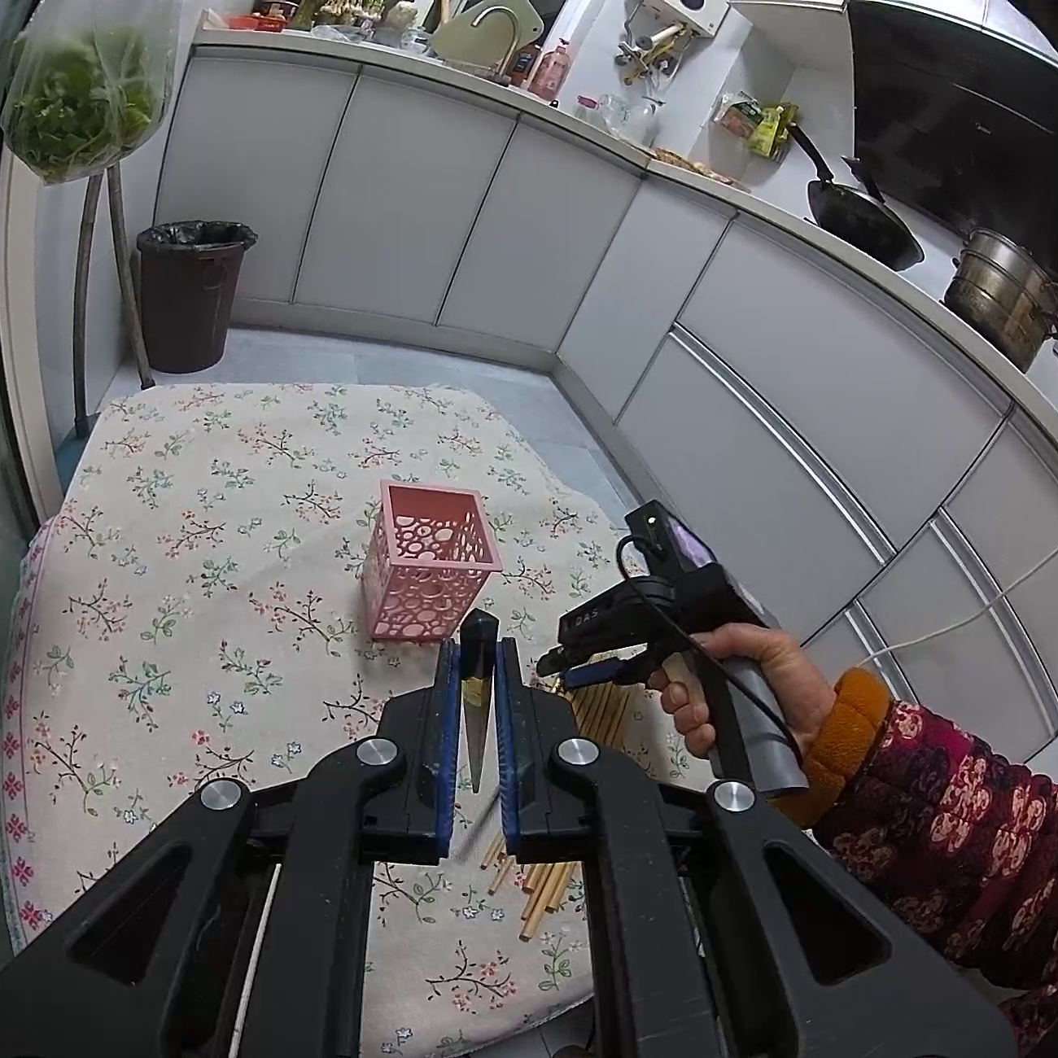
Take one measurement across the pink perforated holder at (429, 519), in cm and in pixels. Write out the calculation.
Actual span ≈ 12.1 cm
Opposite edges: (424, 640), (441, 487)
Apparent span = √((441 − 424)² + (640 − 487)²) = 154 px
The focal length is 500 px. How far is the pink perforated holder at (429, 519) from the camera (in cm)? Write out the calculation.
Depth = focal length × actual span / apparent span = 500 × 12.1 / 154 = 39.3 cm
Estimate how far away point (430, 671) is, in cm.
37.5
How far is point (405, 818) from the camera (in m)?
0.067
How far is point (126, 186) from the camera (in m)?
0.595
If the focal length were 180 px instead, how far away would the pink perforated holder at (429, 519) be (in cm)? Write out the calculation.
Depth = focal length × actual span / apparent span = 180 × 12.1 / 154 = 14.1 cm
